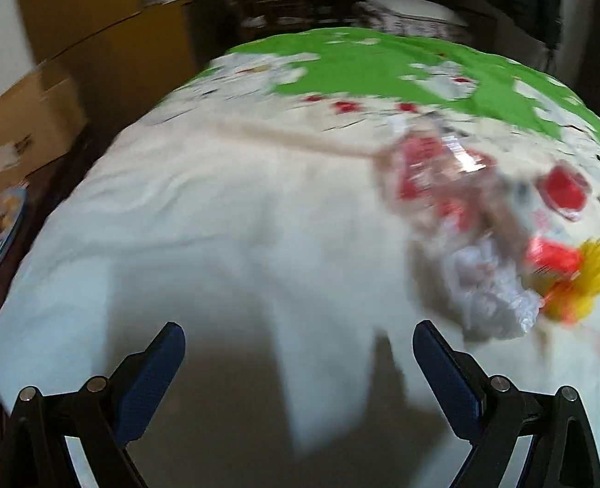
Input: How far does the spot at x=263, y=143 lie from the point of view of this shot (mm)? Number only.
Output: 227
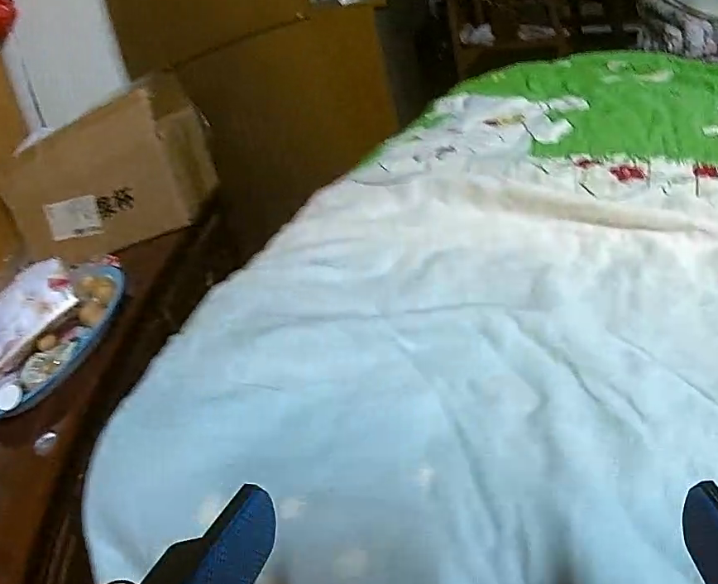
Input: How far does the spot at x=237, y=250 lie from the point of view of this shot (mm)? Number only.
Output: 1073
